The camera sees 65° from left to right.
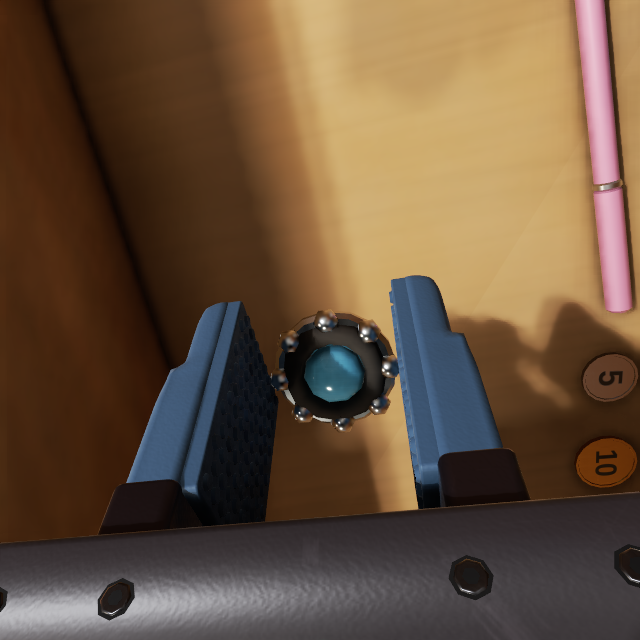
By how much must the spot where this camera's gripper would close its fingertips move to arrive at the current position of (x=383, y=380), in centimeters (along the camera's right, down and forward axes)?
(1.5, 0.9, 0.4)

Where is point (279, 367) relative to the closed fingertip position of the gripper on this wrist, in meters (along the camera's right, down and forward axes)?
(-0.013, 0.006, 0.008)

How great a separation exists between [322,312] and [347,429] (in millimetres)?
34

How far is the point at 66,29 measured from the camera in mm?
195

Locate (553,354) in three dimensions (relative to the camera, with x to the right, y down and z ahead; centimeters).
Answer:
(10.3, 1.5, 22.1)

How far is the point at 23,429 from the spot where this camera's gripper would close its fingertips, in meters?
0.09

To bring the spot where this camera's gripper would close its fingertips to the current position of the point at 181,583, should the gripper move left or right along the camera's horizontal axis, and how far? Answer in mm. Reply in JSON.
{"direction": "left", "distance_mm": 19}

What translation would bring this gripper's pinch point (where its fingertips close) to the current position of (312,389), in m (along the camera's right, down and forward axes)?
(-0.004, 0.012, 0.006)

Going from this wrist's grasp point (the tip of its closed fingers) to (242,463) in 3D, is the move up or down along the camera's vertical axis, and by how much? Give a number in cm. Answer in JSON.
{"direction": "down", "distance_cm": 2.3}

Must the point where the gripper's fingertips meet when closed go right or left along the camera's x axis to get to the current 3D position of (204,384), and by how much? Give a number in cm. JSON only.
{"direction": "left", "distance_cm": 2.5}

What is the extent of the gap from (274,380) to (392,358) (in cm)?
3.2

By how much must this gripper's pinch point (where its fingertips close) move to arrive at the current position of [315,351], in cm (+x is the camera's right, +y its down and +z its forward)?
(-0.3, 0.2, 0.5)

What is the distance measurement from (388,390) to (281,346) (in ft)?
0.11

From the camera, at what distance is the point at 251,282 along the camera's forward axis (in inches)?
8.75

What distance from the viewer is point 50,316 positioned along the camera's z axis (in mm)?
164

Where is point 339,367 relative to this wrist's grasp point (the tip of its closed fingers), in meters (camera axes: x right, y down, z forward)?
(0.003, 0.006, 0.001)

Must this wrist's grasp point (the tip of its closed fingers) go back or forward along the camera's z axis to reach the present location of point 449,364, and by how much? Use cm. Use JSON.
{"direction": "back", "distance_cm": 4.0}

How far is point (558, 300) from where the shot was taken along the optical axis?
0.21 m

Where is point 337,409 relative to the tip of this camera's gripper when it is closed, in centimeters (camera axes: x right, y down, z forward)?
(0.3, 1.8, 0.7)

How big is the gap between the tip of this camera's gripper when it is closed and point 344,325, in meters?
0.007
